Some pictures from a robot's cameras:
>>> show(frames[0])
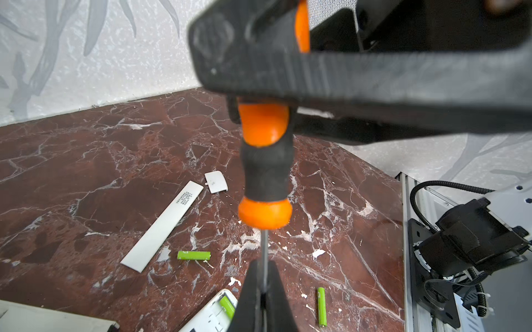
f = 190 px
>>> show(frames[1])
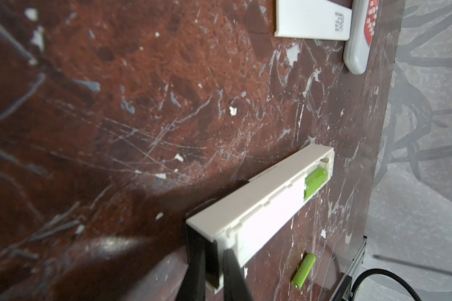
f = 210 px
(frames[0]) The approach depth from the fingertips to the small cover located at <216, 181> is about 25 cm.
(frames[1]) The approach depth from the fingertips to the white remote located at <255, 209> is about 2 cm.
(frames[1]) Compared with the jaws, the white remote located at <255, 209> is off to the right.
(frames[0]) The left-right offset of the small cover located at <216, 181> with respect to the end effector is 9 cm left.
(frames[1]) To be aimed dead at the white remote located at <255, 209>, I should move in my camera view up.
